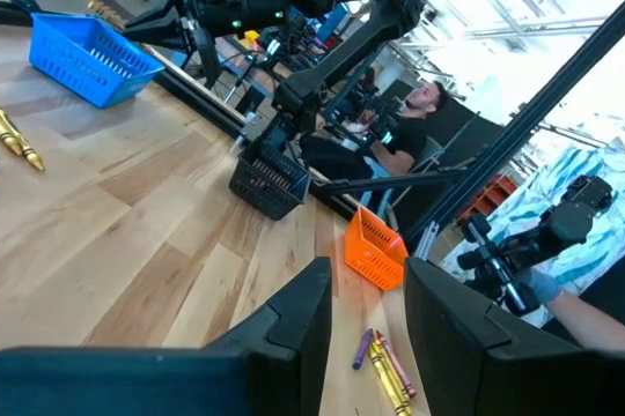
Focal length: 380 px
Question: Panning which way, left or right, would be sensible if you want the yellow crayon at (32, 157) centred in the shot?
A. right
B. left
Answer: B

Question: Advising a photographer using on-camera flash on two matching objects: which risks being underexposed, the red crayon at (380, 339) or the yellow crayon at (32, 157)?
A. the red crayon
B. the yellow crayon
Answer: A

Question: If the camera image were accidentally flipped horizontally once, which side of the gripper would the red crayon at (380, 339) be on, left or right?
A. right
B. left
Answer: B

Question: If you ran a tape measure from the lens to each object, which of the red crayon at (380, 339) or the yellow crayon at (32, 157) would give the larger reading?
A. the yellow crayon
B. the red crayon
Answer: B

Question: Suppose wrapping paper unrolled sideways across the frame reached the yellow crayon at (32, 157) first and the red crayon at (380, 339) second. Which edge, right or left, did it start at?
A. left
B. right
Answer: A

